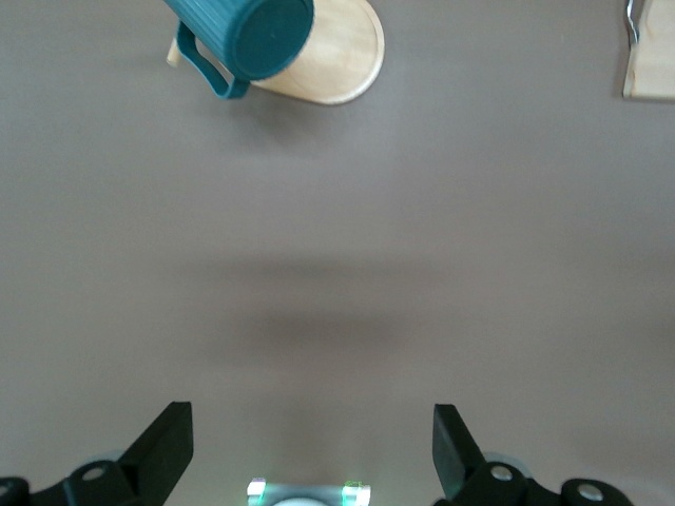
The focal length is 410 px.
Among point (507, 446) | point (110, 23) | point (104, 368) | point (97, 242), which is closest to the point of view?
point (110, 23)

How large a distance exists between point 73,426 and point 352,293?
1.537 ft

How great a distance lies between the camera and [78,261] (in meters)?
0.555

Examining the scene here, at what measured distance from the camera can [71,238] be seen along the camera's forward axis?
548 millimetres

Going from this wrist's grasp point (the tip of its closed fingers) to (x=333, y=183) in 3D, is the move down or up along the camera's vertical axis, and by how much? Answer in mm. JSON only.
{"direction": "up", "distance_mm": 159}

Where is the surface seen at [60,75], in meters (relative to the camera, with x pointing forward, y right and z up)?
(0.504, -0.348, 0.227)

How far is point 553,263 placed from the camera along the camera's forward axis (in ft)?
1.878

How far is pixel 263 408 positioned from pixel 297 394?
0.057m

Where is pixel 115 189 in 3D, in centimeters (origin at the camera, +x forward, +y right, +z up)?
(53.5, -29.7, 9.0)

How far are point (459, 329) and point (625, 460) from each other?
1.191 feet

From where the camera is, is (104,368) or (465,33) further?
(104,368)

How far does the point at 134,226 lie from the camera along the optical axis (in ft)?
1.794

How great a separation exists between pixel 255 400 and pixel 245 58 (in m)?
0.472

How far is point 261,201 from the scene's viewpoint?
54.4cm

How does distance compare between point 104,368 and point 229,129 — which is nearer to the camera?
point 229,129

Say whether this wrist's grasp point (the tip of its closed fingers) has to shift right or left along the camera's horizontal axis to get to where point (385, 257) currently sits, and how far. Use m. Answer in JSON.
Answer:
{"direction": "right", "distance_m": 0.072}

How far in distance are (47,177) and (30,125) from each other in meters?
0.066

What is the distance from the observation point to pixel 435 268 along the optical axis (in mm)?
570

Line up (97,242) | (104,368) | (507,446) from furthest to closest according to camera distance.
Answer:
(507,446), (104,368), (97,242)

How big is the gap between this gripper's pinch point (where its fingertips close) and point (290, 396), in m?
0.471

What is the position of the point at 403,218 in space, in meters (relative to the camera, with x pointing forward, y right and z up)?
(0.554, 0.085, 0.052)

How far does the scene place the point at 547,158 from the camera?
1.773ft

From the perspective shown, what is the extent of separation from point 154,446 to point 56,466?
68.8 cm

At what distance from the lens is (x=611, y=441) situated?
639mm

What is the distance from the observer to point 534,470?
2.126 feet

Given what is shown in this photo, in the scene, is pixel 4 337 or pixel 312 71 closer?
pixel 312 71

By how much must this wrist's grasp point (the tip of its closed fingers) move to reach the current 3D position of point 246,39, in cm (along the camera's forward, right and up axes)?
(14.0, -6.0, 22.5)
